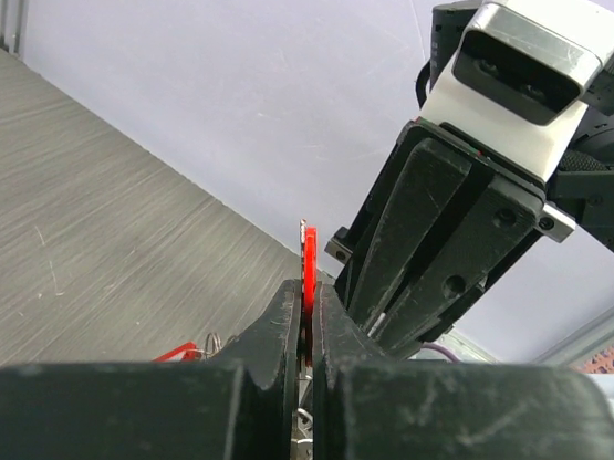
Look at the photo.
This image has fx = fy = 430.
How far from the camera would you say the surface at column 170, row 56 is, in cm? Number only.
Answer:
65.1
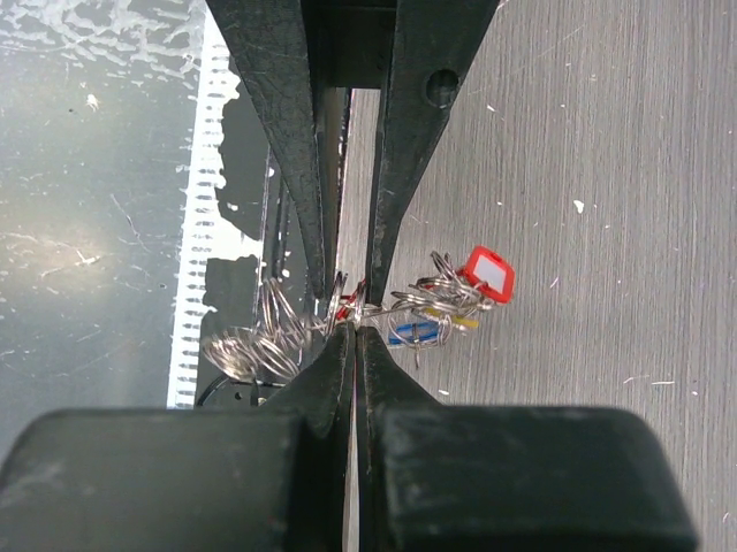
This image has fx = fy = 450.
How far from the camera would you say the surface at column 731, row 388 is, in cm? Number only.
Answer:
34.8
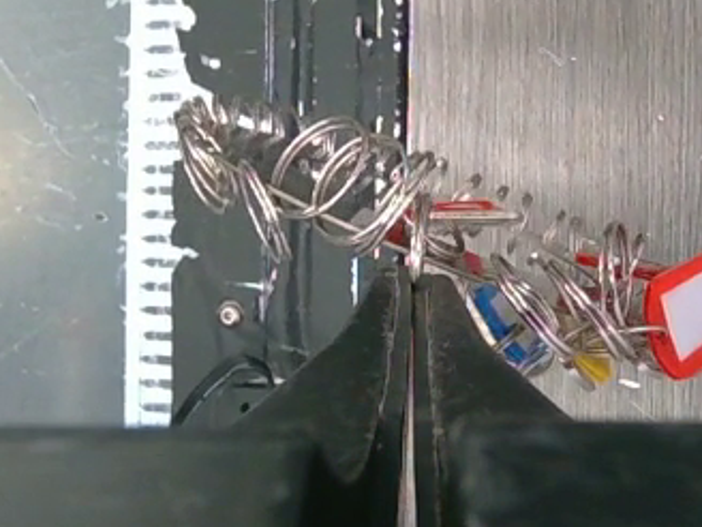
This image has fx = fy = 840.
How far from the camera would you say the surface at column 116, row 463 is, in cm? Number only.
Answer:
3.6
